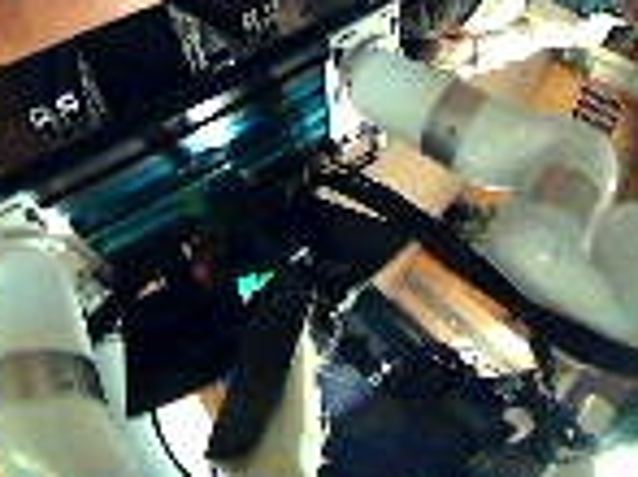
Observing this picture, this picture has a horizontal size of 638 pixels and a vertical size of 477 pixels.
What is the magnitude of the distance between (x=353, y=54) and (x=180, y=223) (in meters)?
0.287

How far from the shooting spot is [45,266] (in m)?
0.258

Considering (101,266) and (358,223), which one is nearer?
(101,266)

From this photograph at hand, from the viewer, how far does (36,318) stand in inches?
8.86

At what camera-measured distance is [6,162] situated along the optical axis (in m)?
0.709

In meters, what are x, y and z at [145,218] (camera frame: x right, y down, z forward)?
(-0.182, -0.009, 0.338)

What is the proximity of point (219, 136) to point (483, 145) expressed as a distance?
0.261 metres

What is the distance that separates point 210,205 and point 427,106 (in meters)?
0.265

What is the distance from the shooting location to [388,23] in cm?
36.3

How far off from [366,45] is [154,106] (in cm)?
26.0

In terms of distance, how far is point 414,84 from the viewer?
337 millimetres

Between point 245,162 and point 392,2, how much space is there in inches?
10.78

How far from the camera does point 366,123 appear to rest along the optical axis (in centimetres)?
45.2

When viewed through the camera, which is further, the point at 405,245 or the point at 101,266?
the point at 405,245

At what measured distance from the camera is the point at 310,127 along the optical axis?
0.406 meters

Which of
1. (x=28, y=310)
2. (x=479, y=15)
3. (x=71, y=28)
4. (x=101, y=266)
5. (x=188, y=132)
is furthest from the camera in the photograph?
(x=479, y=15)

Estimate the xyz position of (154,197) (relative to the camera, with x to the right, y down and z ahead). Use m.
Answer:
(-0.167, -0.032, 0.322)

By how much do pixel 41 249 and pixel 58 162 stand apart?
0.293ft

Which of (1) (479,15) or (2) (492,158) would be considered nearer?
(2) (492,158)

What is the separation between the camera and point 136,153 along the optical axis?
276mm

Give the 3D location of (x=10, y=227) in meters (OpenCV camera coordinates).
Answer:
(-0.266, 0.025, 0.231)

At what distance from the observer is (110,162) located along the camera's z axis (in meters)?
0.259

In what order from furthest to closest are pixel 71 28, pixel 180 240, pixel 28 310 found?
pixel 180 240 > pixel 28 310 > pixel 71 28
